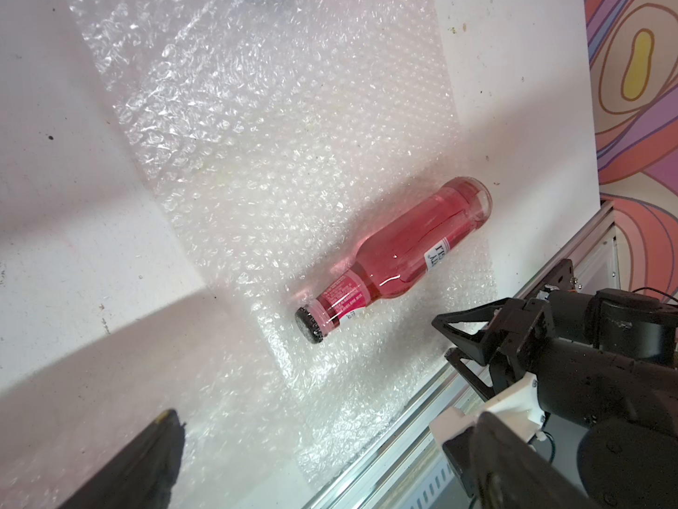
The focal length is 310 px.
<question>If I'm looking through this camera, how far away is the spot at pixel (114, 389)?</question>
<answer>roughly 185 millimeters</answer>
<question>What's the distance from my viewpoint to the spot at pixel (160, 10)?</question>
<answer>roughly 183 millimeters</answer>
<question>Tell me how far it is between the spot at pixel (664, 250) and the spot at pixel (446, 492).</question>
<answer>roughly 571 millimeters</answer>
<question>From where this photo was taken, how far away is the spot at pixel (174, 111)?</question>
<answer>roughly 192 millimeters</answer>
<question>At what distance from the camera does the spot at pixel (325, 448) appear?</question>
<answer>roughly 282 millimeters</answer>
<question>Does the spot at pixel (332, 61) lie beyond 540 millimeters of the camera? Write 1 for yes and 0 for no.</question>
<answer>0</answer>
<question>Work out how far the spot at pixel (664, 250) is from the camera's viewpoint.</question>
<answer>roughly 596 millimeters</answer>
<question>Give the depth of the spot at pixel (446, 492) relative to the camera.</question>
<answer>roughly 389 millimeters</answer>
